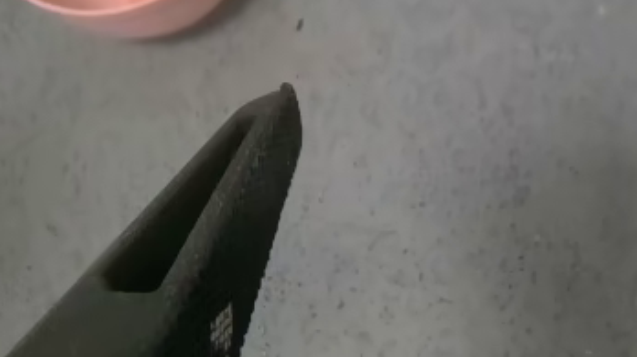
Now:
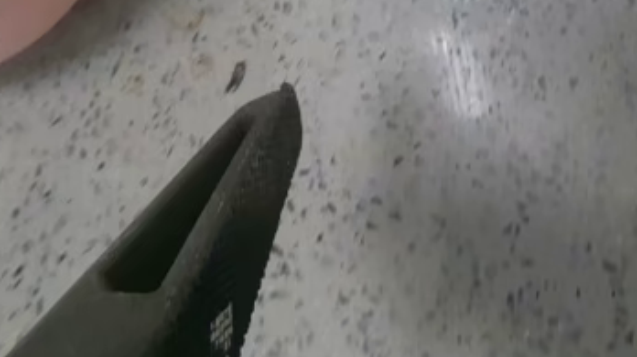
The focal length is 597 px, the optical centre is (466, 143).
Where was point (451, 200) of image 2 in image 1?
[405, 61]
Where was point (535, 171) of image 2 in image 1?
[439, 45]
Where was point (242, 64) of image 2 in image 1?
[301, 21]
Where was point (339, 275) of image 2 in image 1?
[360, 96]
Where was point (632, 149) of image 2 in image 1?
[479, 31]
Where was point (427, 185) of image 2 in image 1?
[393, 57]
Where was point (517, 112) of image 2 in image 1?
[428, 23]
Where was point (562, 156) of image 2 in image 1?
[450, 38]
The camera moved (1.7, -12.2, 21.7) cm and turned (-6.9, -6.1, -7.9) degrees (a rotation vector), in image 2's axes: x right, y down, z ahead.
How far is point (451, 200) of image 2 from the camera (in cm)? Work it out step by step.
Match in image 1: (405, 61)
Lens distortion: small
Corrected for the turn = (405, 61) rotated by (6.9, 6.1, 7.9) degrees = (485, -17)
Disparity in y = -17 - 200 = -217 px
Pixels from centre = -17 - 143 = -160 px
Depth = (focal length * move down - pixels from centre * move ahead) / disparity = (597 * (-12.2) - (-160) * 21.7) / (-217) = (-7283.4 - (-3472)) / (-217) = -3811.4 / (-217) = 17.6 cm
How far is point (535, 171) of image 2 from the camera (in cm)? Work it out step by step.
Match in image 1: (439, 45)
Lens distortion: small
Corrected for the turn = (439, 45) rotated by (6.9, 6.1, 7.9) degrees = (522, -29)
Disparity in y = -29 - 171 = -200 px
Pixels from centre = -29 - 143 = -172 px
Depth = (focal length * move down - pixels from centre * move ahead) / disparity = (597 * (-12.2) - (-172) * 21.7) / (-200) = (-7283.4 - (-3732.4)) / (-200) = -3551 / (-200) = 17.8 cm
